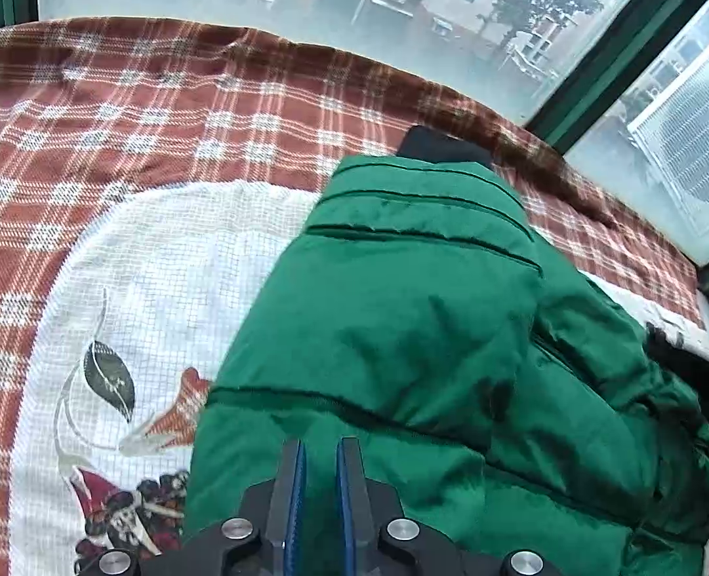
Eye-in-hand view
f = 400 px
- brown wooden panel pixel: no brown wooden panel in this image
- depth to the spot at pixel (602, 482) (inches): 7.8
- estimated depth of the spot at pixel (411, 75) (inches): 14.6
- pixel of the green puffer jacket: (422, 348)
